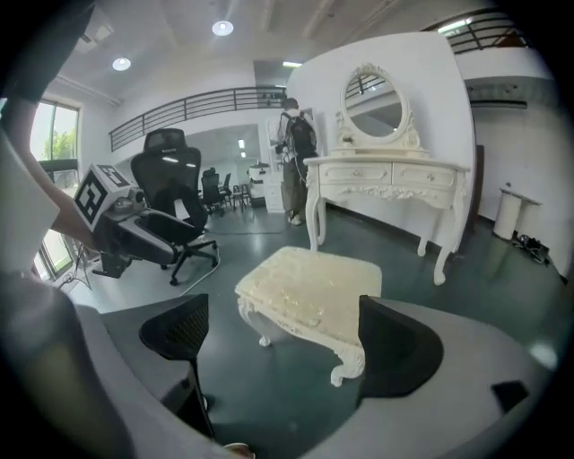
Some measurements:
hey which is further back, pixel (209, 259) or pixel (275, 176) Pixel (275, 176) sits farther back.
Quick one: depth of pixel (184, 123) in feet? Around 8.7 ft.
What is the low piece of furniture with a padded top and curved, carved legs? It is a stool with a cushioned seat.
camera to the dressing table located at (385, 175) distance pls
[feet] 2.0 ft.
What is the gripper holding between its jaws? Nothing, its jaws are empty.
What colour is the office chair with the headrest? The office chair is black.
